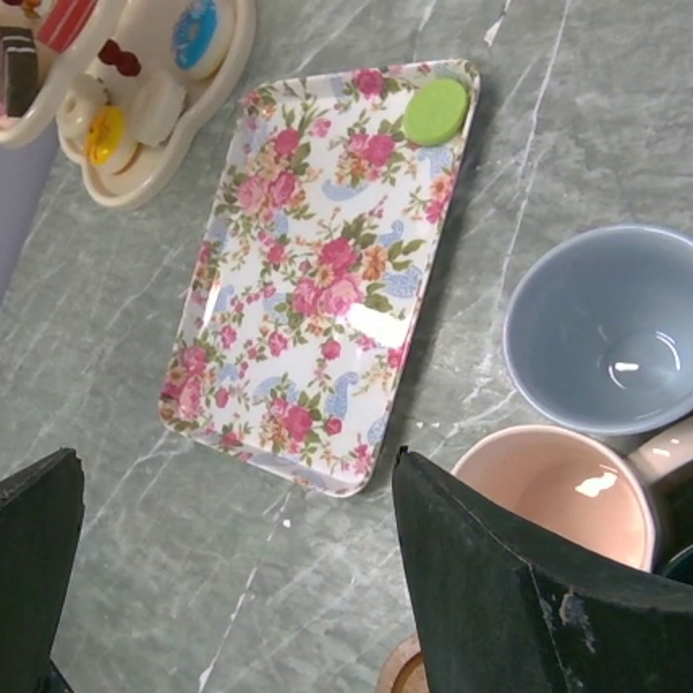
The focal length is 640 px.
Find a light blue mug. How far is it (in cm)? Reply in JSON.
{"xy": [624, 327], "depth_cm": 30.2}
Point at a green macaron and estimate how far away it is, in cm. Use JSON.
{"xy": [436, 112], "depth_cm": 42.1}
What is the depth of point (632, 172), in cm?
34.5
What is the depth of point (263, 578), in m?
0.460
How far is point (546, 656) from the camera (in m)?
0.069
